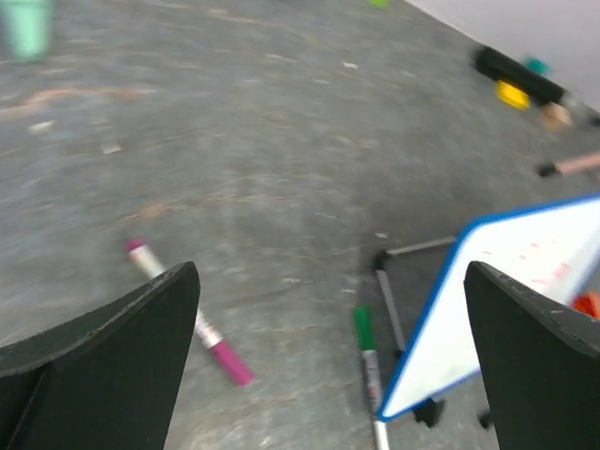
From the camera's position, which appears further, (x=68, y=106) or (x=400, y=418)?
(x=400, y=418)

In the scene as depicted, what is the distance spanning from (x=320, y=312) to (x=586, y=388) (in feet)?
1.130

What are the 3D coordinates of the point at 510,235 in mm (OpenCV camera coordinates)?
(154, 8, 320)

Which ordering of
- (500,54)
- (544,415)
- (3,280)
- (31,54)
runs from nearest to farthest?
1. (544,415)
2. (3,280)
3. (31,54)
4. (500,54)

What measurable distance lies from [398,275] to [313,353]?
13.0 centimetres

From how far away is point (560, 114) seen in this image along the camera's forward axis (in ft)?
2.293

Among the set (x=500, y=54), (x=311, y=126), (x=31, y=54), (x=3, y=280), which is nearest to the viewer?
(x=3, y=280)

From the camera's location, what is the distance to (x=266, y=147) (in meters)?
0.431

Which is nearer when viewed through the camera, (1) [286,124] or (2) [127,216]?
(2) [127,216]

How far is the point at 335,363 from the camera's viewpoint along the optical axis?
1.338ft

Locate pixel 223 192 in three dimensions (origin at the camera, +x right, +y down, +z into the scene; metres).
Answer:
(-0.065, -0.028, 0.397)

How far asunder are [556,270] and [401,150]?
21.1 cm

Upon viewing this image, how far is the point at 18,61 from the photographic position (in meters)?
0.343

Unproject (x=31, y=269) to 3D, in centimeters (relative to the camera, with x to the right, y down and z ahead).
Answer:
(-17.5, 2.9, 31.4)

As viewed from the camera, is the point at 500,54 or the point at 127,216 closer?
the point at 127,216

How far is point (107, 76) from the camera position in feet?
1.224

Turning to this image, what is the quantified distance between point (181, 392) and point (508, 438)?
0.276 meters

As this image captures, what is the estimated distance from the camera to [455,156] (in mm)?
574

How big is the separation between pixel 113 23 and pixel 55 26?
4.4cm

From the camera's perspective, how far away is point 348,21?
0.536 meters

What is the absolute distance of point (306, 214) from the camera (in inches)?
17.09

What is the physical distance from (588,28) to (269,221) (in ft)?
1.997

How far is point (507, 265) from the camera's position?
348 millimetres
